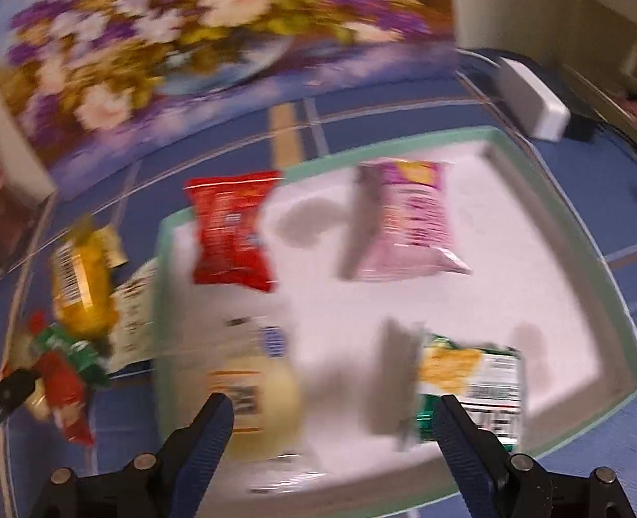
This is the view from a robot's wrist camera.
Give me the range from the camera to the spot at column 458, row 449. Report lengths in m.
Around 0.073 meters
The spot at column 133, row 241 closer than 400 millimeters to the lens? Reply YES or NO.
YES
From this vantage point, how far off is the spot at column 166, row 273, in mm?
Around 224 millimeters
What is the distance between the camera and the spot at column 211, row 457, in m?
Around 0.078 meters
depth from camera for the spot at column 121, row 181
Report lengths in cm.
Around 35.9 centimeters
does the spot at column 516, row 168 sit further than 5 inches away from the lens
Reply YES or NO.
YES
